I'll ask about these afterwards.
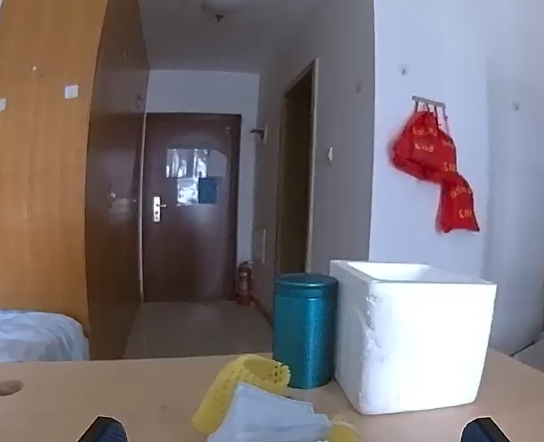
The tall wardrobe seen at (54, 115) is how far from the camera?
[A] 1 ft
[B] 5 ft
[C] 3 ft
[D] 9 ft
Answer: B
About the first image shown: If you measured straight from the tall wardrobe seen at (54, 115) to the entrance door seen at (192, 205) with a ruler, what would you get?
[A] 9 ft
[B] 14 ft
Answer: A
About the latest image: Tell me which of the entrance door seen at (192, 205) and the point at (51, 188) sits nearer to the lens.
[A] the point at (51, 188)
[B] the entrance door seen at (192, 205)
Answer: A
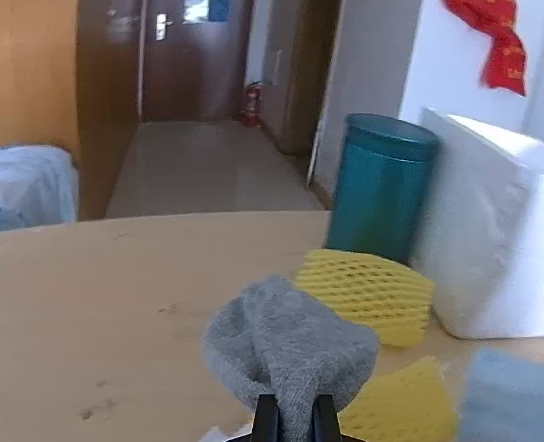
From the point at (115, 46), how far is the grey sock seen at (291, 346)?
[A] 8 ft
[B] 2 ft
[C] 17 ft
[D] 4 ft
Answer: A
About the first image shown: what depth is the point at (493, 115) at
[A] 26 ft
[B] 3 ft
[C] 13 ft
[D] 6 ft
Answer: D
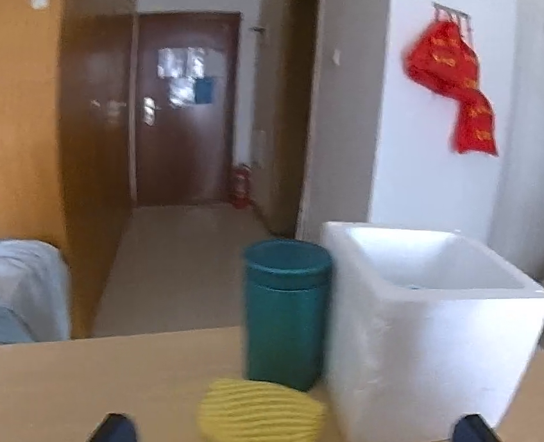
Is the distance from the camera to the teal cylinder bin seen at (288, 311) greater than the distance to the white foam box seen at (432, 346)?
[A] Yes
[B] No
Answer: A
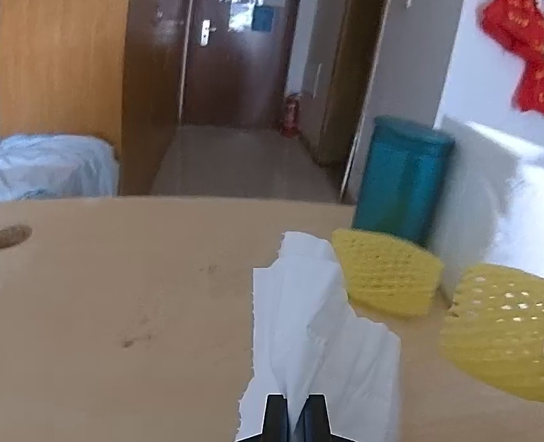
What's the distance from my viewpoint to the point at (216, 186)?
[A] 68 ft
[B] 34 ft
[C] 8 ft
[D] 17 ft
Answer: C
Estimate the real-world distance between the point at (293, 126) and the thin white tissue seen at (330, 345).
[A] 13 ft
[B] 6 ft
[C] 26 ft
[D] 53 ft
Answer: A
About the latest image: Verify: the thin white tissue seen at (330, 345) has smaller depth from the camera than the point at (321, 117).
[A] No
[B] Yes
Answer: B
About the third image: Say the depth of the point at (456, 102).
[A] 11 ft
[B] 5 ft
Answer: B
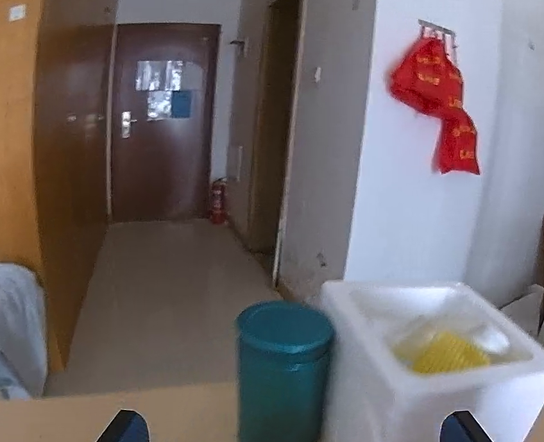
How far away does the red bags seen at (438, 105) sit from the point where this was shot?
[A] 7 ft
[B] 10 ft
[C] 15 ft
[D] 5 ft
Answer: D
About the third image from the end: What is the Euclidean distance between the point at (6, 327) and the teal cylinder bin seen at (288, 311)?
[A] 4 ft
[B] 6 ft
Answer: A
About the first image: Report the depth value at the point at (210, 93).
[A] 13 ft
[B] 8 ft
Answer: A
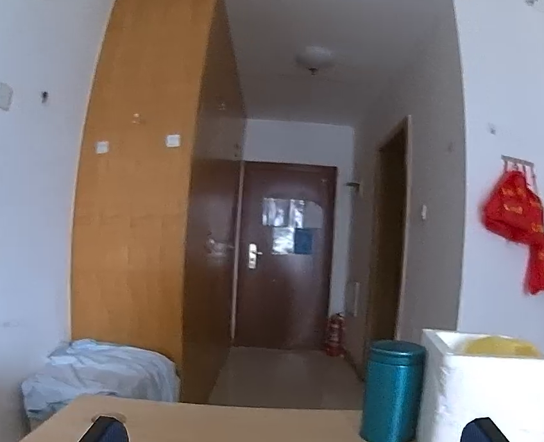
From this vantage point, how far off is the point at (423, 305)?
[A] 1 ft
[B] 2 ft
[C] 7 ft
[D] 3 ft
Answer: C
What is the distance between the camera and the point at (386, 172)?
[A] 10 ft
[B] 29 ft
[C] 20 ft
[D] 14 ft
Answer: A
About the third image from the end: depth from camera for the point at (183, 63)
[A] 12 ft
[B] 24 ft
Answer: A
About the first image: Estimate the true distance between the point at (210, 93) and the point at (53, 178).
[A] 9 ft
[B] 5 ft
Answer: A
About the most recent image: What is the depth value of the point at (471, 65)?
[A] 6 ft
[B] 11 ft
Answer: A
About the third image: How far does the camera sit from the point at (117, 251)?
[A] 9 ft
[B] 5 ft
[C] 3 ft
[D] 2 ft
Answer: A
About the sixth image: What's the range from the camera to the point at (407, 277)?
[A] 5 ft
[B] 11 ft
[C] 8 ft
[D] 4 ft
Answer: C
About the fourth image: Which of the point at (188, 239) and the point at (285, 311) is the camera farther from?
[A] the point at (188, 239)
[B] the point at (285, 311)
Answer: A
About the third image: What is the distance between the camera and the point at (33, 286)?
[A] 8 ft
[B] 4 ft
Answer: B
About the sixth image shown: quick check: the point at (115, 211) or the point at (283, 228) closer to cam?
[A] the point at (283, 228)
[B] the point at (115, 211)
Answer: B
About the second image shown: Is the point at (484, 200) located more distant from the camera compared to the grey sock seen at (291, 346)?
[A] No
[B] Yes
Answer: B
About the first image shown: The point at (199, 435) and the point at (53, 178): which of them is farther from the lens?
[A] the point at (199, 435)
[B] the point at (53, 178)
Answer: B
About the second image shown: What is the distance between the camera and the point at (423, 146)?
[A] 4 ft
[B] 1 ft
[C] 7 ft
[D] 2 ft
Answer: B
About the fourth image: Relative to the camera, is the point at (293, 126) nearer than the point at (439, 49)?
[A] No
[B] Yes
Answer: A
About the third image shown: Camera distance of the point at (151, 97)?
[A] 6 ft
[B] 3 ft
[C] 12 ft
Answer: C
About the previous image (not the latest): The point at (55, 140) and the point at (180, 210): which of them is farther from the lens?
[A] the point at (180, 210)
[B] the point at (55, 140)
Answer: A
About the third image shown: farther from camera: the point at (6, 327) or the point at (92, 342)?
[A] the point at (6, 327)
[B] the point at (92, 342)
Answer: A
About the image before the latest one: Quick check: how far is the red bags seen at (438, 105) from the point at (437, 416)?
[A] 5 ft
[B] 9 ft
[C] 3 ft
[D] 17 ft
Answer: A
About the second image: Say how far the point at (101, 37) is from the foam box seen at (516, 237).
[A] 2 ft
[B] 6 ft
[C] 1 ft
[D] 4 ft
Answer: B
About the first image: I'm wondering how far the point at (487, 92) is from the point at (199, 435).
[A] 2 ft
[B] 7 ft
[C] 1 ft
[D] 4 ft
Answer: B
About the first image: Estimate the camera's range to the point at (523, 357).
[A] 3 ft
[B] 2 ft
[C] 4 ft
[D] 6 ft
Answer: D
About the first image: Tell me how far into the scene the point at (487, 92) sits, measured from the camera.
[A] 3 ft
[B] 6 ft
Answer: B
